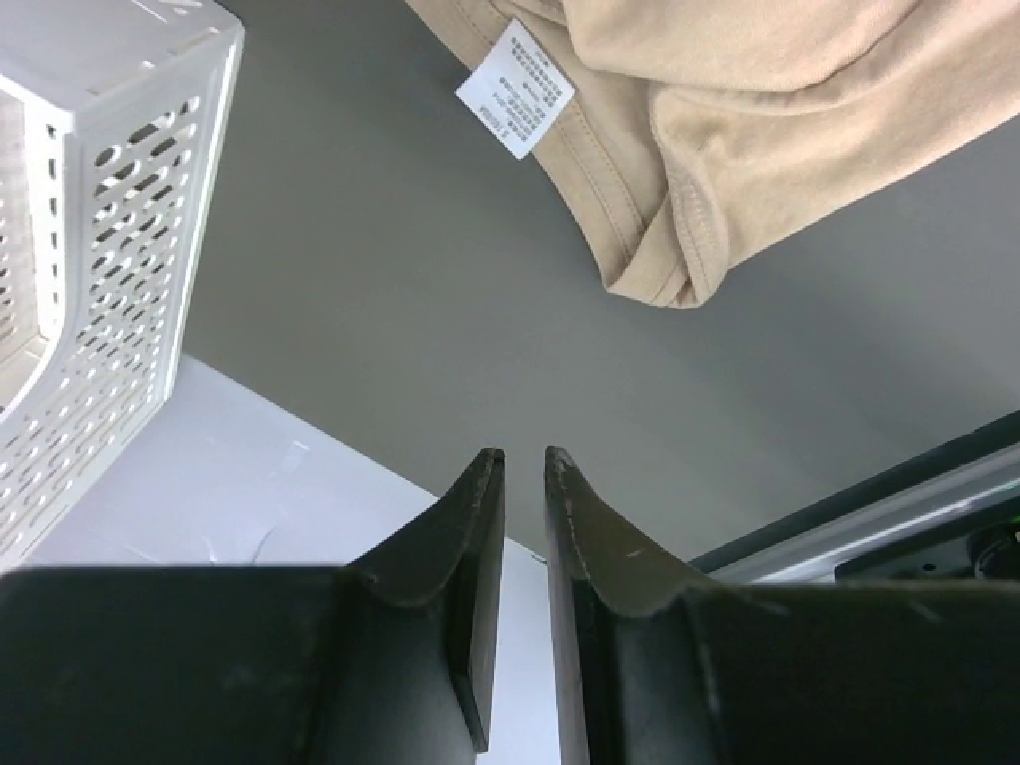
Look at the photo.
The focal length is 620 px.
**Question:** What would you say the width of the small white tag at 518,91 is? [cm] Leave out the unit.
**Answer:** 3.1

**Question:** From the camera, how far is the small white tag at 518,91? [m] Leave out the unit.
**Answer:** 0.201

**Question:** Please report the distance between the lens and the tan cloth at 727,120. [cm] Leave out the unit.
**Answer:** 19.8

